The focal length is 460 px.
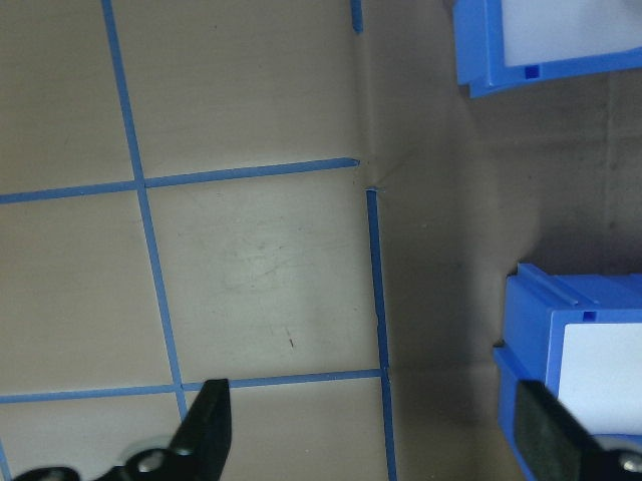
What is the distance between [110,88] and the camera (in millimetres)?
477

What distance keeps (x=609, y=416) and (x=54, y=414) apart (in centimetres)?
63.8

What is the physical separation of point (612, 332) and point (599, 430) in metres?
0.110

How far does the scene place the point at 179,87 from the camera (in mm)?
473

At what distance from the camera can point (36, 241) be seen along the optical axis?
0.516m

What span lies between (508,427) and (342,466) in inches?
7.81

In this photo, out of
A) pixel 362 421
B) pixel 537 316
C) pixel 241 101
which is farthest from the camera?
pixel 362 421

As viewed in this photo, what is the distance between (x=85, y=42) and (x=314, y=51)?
232mm

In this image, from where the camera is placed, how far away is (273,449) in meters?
0.559

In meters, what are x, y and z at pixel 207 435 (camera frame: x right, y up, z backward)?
(-0.030, -0.050, -0.118)

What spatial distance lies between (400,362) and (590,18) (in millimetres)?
386

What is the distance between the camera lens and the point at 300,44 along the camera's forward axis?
45.9cm

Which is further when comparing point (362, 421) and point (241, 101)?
point (362, 421)

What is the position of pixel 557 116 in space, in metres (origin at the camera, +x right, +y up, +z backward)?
(0.231, 0.124, -0.462)

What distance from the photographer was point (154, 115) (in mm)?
481

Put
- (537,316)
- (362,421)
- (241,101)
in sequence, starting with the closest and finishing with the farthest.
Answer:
(537,316) < (241,101) < (362,421)

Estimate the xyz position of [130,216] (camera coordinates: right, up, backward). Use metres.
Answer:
(-0.211, 0.026, -0.505)

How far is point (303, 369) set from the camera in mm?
535

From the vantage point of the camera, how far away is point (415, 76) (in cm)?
46.0

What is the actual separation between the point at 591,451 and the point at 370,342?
1.396 feet

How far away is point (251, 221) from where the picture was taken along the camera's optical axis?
0.500 meters

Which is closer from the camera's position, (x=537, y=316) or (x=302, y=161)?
(x=537, y=316)

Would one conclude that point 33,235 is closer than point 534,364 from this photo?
No
